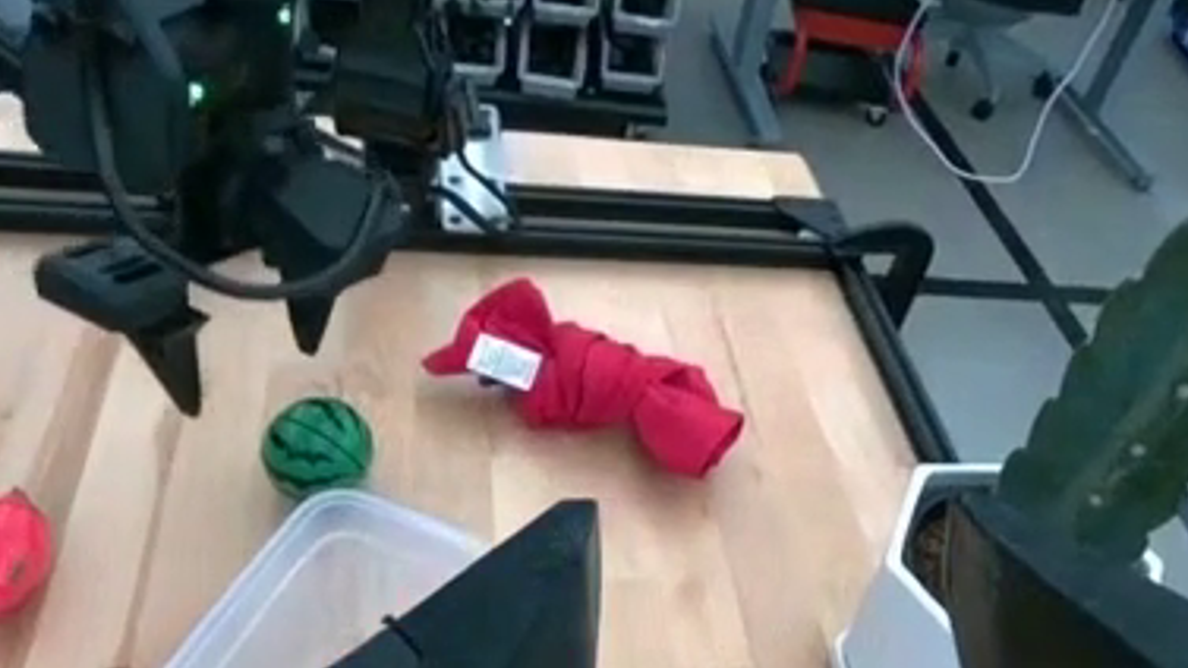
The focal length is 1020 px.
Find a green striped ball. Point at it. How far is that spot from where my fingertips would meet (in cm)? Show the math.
Where the fingertips would meet: at (770, 538), depth ≈ 10.9 cm
Green striped ball: at (313, 442), depth ≈ 57.7 cm
Ahead = object depth − fingertip depth = 57.7 − 10.9 = 46.8 cm
Right of the fingertips ≈ -21.4 cm
Down from the fingertips ≈ 2.6 cm
Straight-line distance = √(ahead² + right² + down²) = √(46.8² + (-21.4)² + 2.6²) = 51.5 cm
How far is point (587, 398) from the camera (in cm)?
65.9
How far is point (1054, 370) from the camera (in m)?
2.211
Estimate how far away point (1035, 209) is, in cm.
272.2
